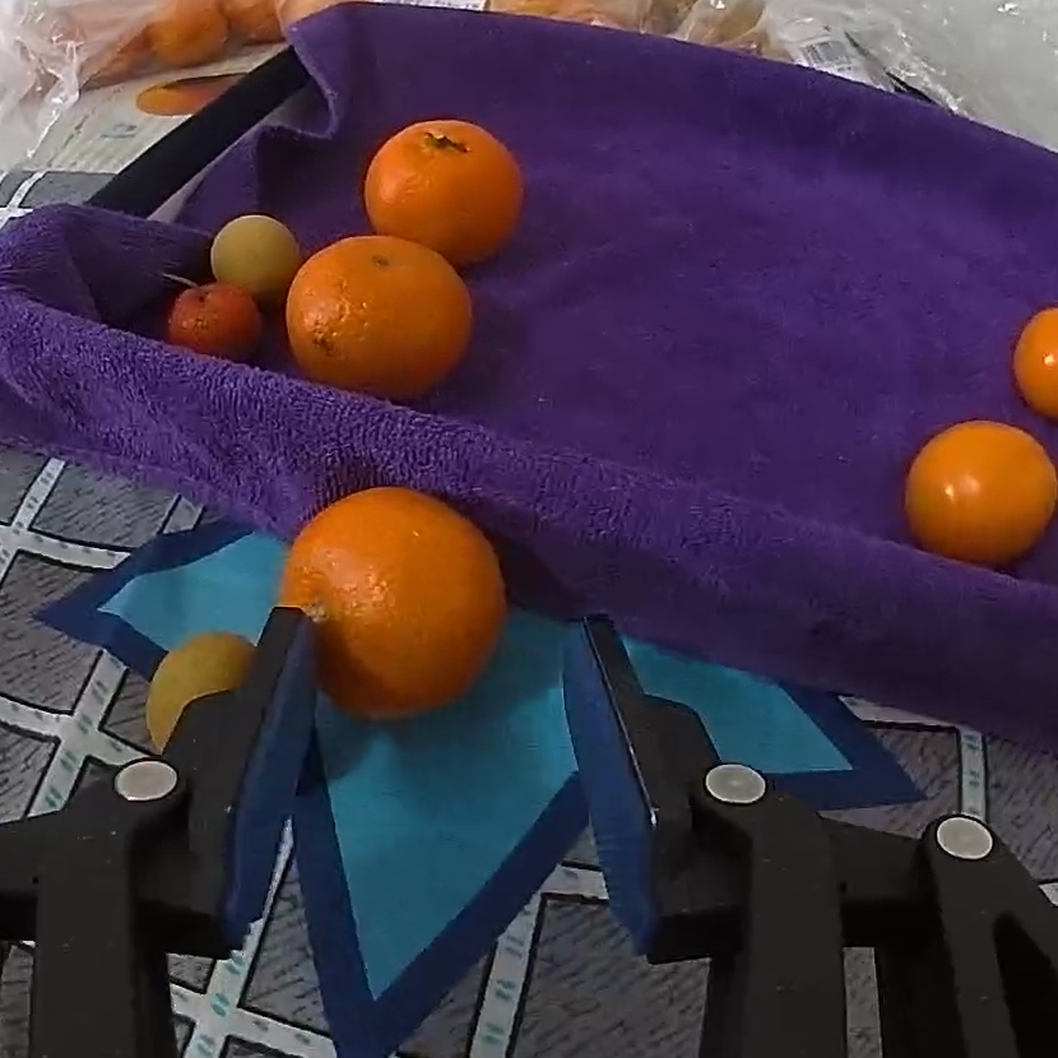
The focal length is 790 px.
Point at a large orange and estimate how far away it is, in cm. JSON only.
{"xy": [393, 601], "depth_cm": 11.5}
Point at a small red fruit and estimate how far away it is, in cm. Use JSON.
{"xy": [216, 316], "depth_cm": 17.7}
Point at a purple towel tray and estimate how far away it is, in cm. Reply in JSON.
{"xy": [746, 281], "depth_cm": 20.6}
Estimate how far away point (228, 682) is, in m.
0.116
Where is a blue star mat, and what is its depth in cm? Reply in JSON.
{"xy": [453, 792], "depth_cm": 12.6}
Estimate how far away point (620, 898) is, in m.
0.074
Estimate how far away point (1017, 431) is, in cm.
13.5
